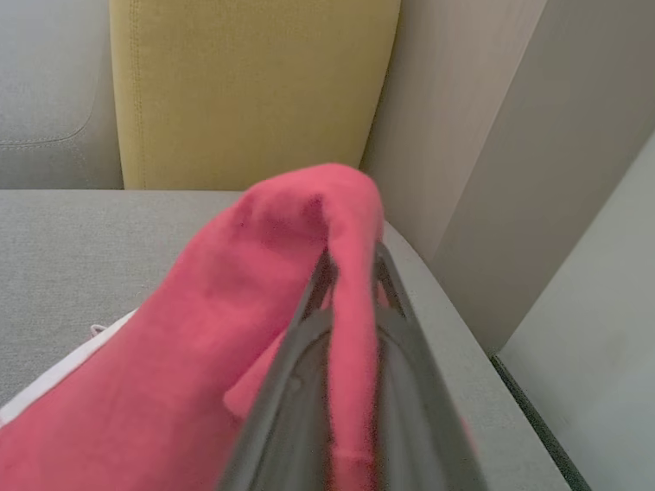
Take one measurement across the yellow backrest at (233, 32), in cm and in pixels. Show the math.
True span ≈ 30.2 cm
Endpoints: (111, 32), (394, 32)
Span in pixels = 394 − 111 = 283 px
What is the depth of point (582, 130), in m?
0.446
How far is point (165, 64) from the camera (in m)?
0.430
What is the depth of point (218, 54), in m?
0.434
